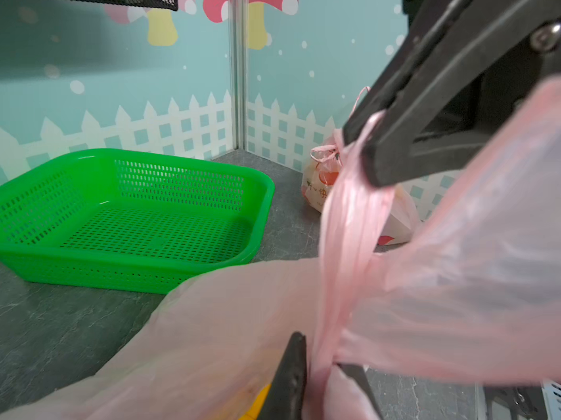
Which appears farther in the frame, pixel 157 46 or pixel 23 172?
pixel 157 46

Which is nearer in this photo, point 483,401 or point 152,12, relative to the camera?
point 483,401

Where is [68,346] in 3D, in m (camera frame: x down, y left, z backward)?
(0.154, 0.248, -0.358)

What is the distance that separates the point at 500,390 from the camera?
0.307 meters

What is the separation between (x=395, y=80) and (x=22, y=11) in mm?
603

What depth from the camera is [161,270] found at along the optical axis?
0.345 m

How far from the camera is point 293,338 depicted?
89 mm

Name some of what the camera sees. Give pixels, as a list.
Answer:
- twisted handle strand [345,236]

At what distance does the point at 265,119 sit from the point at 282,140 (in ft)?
0.265

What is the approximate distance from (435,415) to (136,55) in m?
0.771

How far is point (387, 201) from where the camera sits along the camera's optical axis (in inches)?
3.39

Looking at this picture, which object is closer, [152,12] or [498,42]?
[498,42]

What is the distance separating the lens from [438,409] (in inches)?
11.61

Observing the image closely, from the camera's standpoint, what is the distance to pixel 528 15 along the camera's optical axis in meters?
0.061

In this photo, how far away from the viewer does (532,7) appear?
6.0 cm

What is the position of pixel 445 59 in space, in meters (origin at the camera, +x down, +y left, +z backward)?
(-0.039, -0.046, -0.068)

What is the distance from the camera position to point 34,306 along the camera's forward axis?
0.403 metres

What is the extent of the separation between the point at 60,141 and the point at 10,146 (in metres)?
0.065
